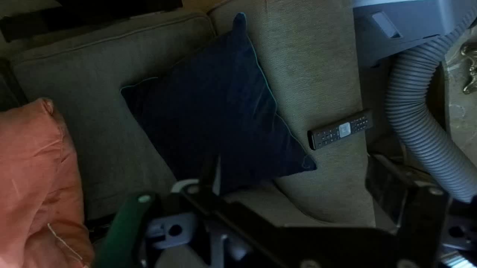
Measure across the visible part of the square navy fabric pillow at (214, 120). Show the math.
Real span: about 35.5 cm
Edge pixels: (185, 59), (245, 185)
Span in the image = sqrt((245 - 185)^2 + (185 - 59)^2) = 140 px
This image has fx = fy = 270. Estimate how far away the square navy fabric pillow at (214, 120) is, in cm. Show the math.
Distance from the camera = focal length * real span / span in the image = 270 * 35.5 / 140 = 68.5 cm
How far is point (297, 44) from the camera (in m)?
0.647
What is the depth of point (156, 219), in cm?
10.3
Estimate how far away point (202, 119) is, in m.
0.668
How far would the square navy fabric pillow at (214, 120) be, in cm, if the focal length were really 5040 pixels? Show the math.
Distance from the camera = focal length * real span / span in the image = 5040 * 35.5 / 140 = 1278.0 cm
